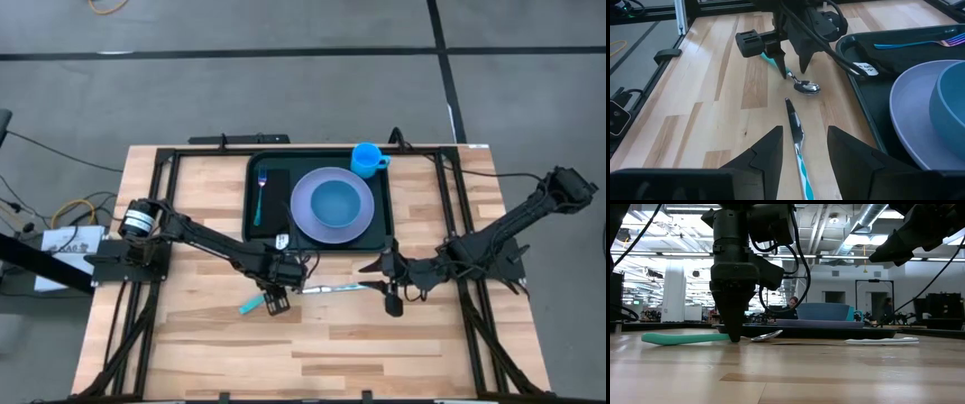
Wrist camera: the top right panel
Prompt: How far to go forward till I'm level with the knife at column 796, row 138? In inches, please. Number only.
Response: 5.1

